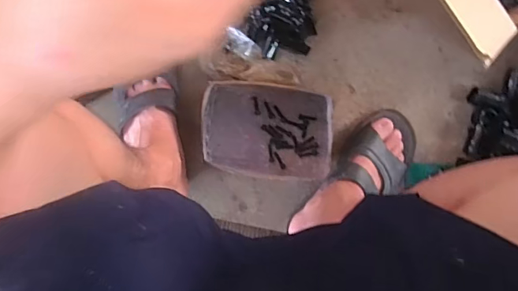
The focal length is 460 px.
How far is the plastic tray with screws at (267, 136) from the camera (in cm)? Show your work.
Endpoints: (200, 130), (332, 130)
True size ≈ 21.3 cm
Apparent size = 332 - 200 = 132 px
Depth = focal length × true size / apparent size = 460 × 21.3 / 132 = 74.2 cm
